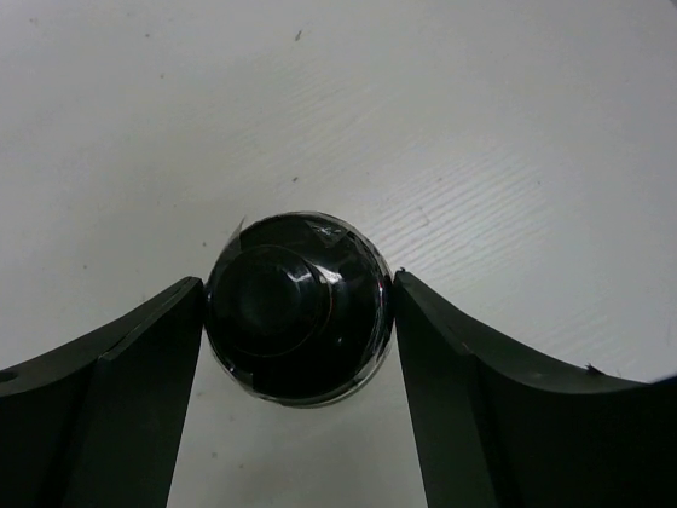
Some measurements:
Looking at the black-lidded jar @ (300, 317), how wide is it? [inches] 2.0
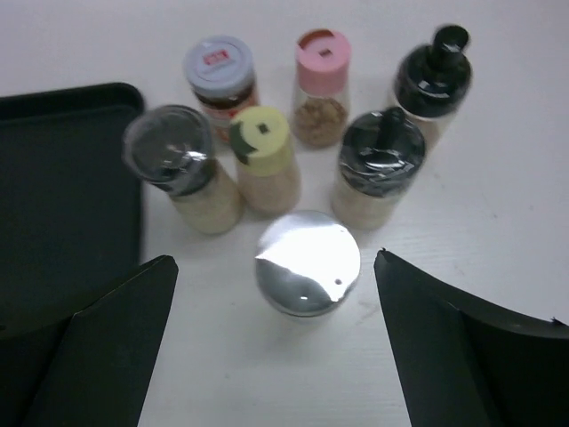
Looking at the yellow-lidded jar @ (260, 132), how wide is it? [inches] 1.8
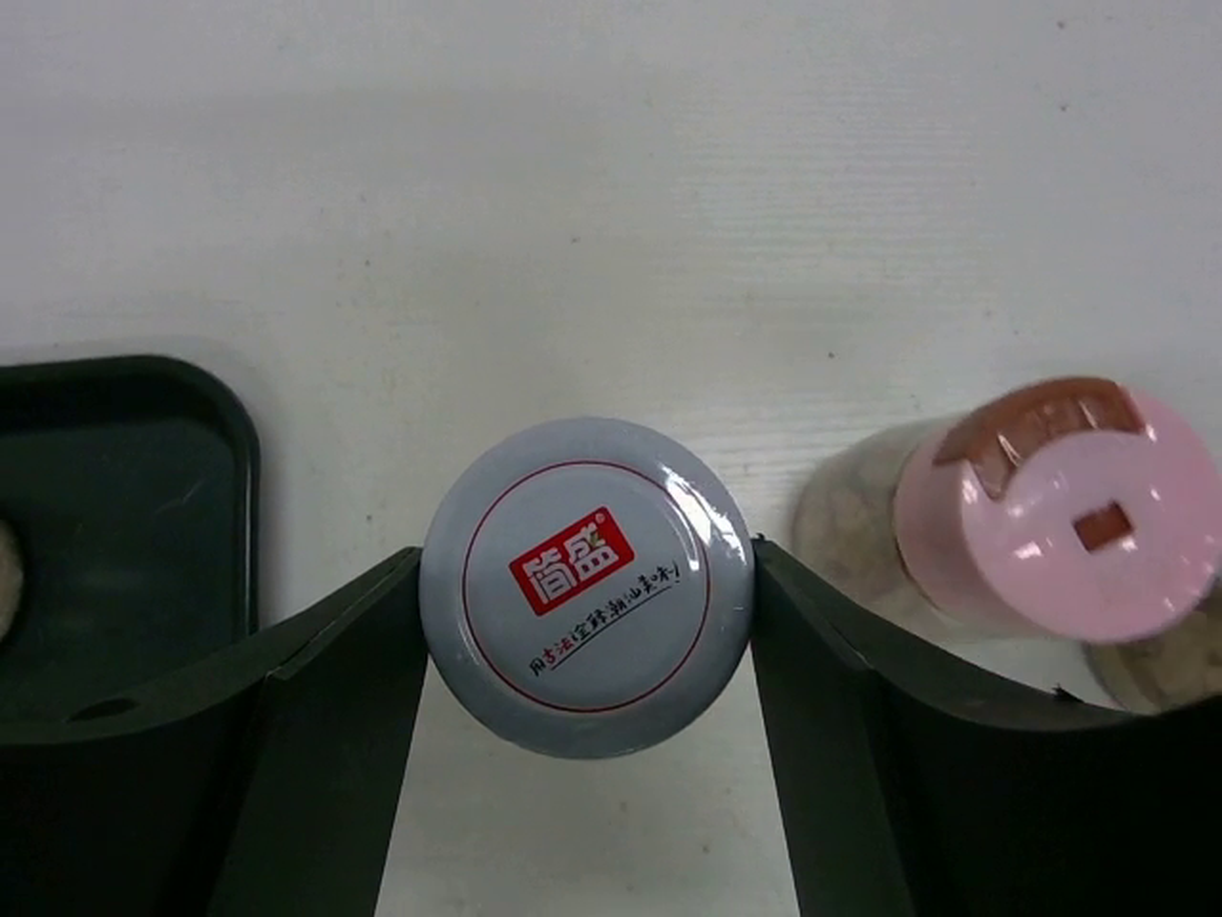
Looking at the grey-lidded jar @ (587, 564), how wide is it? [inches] 2.3
